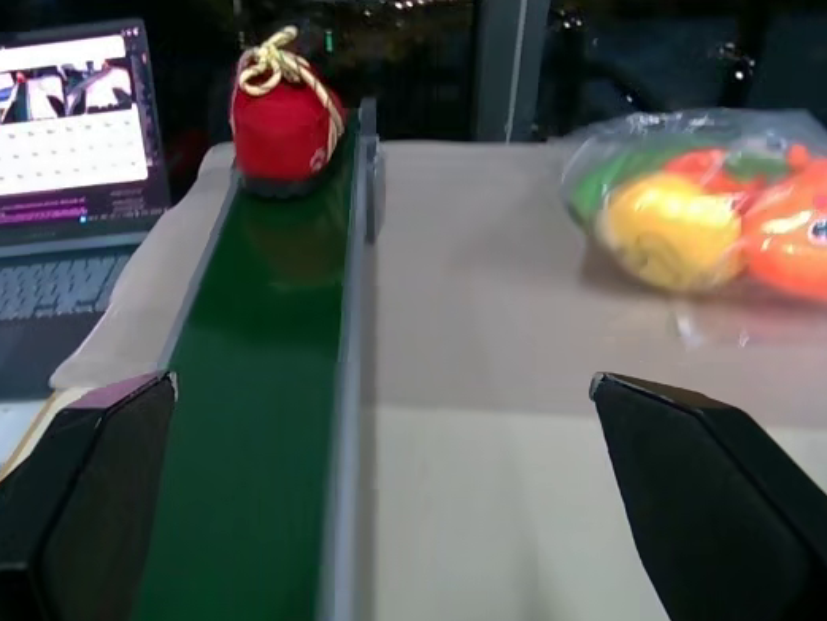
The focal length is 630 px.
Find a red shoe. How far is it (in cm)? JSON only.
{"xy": [288, 119], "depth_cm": 33.4}
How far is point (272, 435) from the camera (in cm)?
21.1
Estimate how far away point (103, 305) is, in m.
0.530
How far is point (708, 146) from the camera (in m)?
0.360
